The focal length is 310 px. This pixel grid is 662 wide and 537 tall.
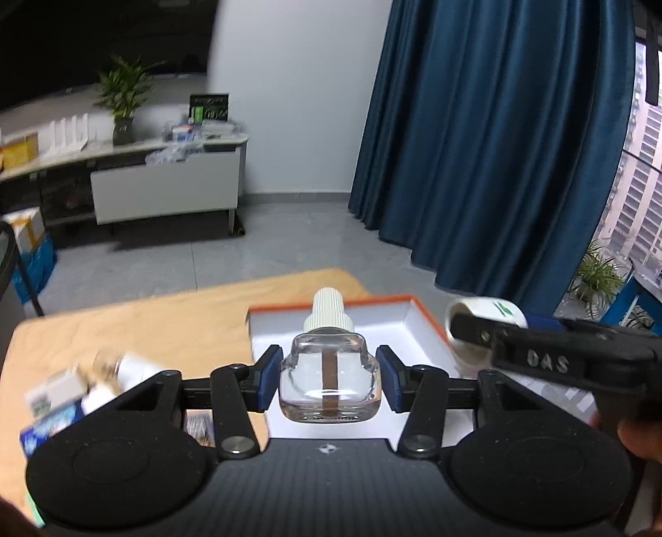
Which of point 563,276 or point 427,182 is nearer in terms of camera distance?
point 563,276

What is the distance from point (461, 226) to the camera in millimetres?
1127

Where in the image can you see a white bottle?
[99,398]

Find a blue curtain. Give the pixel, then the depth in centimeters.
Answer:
[497, 145], 88.5 centimeters

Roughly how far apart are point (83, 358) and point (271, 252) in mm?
1053

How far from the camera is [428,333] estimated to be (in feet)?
1.18

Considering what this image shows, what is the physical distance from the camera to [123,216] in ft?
3.23

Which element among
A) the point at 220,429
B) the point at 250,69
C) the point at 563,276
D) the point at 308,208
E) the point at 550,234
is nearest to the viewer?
the point at 220,429

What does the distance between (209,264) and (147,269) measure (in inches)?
10.09

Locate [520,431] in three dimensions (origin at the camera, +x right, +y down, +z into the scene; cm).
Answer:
(4.5, 3.5, 5.4)

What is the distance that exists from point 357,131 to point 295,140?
1.227 feet

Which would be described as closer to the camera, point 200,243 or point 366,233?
point 200,243

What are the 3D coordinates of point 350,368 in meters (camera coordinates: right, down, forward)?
(0.009, 0.035, 0.122)

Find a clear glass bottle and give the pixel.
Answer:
(330, 380)

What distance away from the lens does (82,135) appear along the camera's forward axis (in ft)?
3.24

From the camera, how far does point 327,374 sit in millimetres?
120

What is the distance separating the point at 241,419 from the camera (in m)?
0.07

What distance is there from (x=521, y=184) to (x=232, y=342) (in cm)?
105.9

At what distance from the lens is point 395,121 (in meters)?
1.32

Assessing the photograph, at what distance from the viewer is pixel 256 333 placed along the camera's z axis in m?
0.34

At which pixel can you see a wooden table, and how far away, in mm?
(145,331), 329 mm
